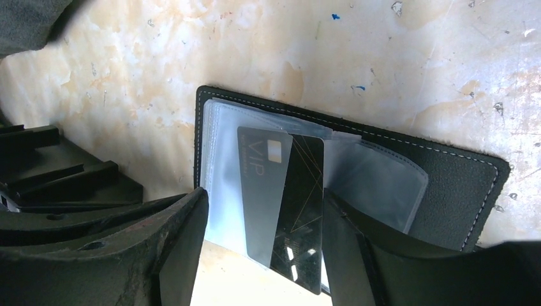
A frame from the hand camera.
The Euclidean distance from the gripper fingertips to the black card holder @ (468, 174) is 9 cm.
